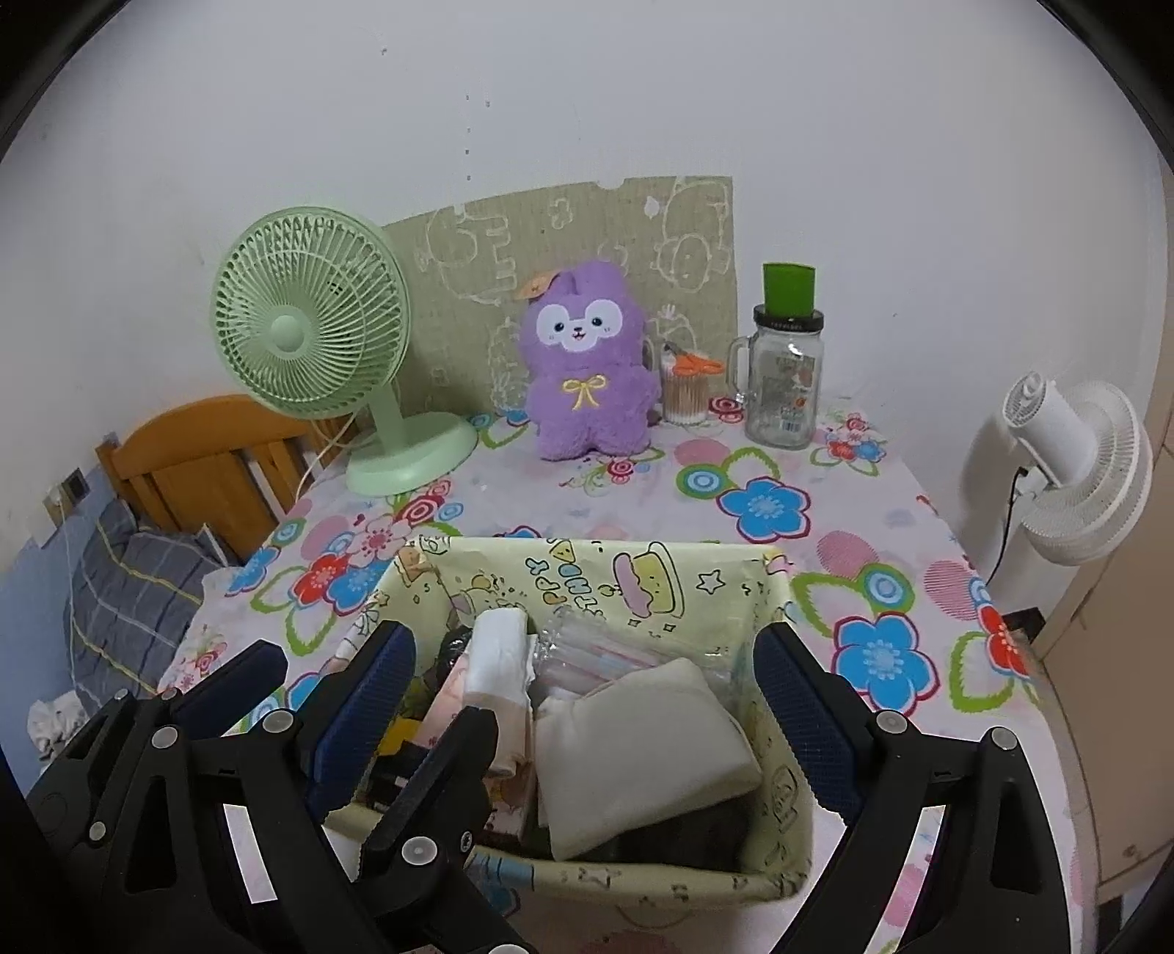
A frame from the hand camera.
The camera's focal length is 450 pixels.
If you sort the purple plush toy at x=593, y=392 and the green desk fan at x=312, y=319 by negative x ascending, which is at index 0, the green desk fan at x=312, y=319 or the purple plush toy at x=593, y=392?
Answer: the purple plush toy
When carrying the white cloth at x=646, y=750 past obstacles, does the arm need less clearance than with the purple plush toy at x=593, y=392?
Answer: yes
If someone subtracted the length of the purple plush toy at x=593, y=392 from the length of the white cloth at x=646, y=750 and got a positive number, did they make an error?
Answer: yes
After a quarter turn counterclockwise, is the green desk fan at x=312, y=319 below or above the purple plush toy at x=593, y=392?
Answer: below
